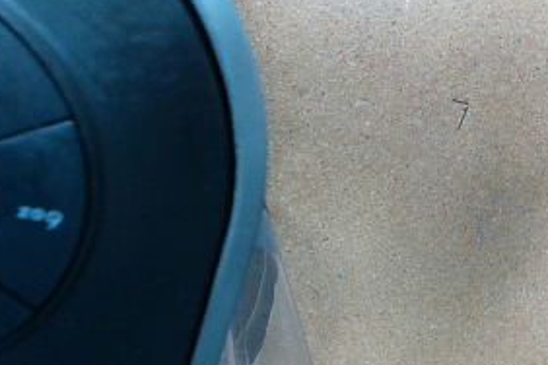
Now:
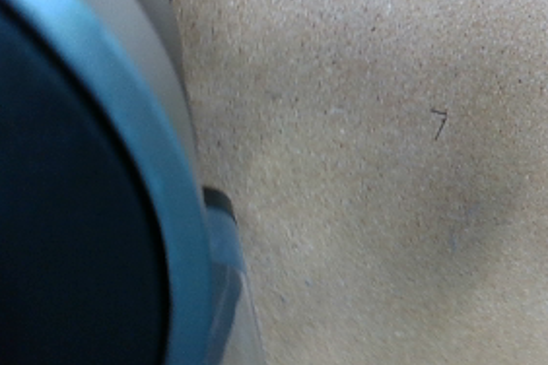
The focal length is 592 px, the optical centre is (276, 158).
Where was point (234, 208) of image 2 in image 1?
[266, 201]
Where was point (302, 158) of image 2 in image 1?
[330, 150]
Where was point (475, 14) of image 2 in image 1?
[490, 5]
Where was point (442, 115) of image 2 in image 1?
[463, 104]
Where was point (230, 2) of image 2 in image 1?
[257, 2]
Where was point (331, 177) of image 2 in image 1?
[359, 169]
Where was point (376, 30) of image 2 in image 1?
[396, 23]
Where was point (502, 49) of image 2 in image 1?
[519, 38]
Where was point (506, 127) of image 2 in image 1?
[527, 114]
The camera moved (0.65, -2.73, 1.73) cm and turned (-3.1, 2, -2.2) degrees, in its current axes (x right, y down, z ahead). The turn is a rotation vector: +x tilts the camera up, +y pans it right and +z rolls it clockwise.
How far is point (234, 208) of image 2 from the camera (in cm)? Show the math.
In image 1: (266, 201)
Lens distortion: small
Corrected for the turn = (266, 201) rotated by (3.1, -2, 2.2) degrees = (244, 168)
Disparity in y = 168 - 208 = -40 px
Pixels from centre = 168 - 158 = 10 px
Depth = (focal length * move down - pixels from centre * move ahead) / disparity = (592 * (-2.73) - 10 * 1.73) / (-40) = (-1616.16 - 17.3) / (-40) = -1633.46 / (-40) = 40.8 cm
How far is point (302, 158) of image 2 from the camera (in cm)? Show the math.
In image 1: (330, 150)
Lens distortion: small
Corrected for the turn = (330, 150) rotated by (3.1, -2, 2.2) degrees = (310, 120)
Disparity in y = 120 - 158 = -38 px
Pixels from centre = 120 - 158 = -38 px
Depth = (focal length * move down - pixels from centre * move ahead) / disparity = (592 * (-2.73) - (-38) * 1.73) / (-38) = (-1616.16 - (-65.74)) / (-38) = -1550.42 / (-38) = 40.8 cm
